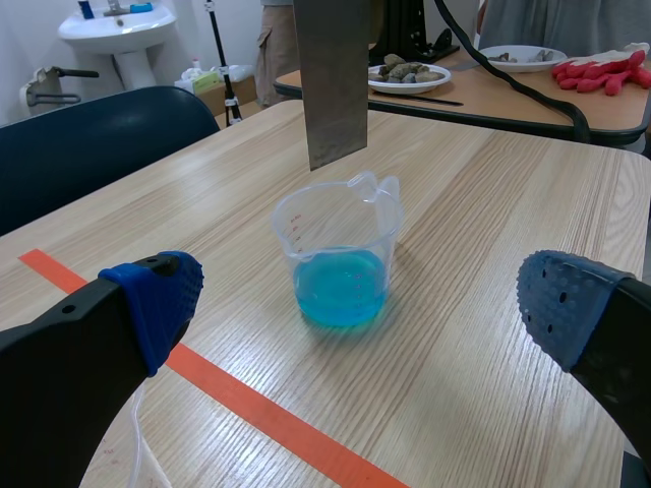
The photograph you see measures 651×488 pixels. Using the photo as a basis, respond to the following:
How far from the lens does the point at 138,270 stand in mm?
86

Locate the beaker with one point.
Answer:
[341, 266]

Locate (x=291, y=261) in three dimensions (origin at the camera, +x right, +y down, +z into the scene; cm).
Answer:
(-2.6, 0.6, 27.8)

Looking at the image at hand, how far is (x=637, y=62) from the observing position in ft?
2.301

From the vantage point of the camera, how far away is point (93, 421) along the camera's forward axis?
75mm

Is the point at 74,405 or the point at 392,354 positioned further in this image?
the point at 392,354

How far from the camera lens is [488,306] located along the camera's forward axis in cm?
32.0

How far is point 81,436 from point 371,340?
0.245 m

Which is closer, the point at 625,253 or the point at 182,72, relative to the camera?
the point at 625,253

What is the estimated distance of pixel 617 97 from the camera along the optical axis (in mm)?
656

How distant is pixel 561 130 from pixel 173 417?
610mm

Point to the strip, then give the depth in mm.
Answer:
(331, 76), 209 mm

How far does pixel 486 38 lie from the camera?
1.007m

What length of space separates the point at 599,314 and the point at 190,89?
7.395ft

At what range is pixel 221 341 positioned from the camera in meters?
0.311

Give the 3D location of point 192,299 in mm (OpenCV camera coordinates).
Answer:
(-36, 13, 107)

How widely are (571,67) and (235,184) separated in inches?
25.10

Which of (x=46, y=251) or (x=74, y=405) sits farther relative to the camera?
(x=46, y=251)

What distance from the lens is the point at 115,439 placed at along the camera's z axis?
0.829 ft
